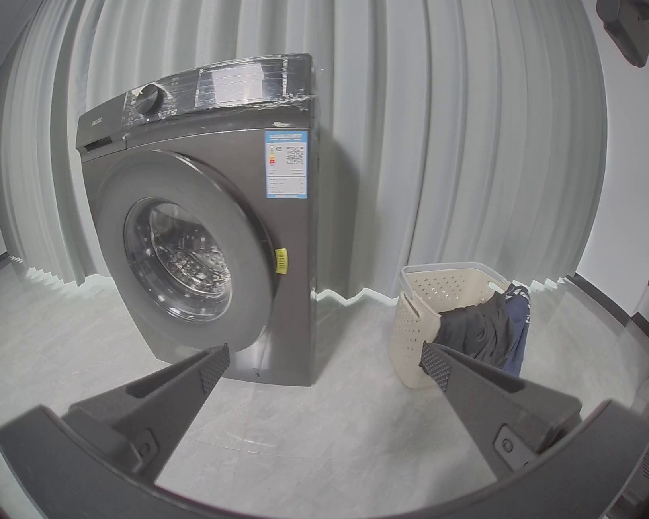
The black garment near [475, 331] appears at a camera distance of four hundred eighteen millimetres.
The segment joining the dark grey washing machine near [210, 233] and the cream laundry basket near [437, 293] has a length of seven hundred forty-one millimetres.
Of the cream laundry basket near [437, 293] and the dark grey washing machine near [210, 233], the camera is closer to the dark grey washing machine.
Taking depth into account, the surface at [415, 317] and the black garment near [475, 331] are one hundred fifty-nine millimetres apart.
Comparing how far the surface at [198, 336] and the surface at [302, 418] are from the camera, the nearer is the surface at [198, 336].
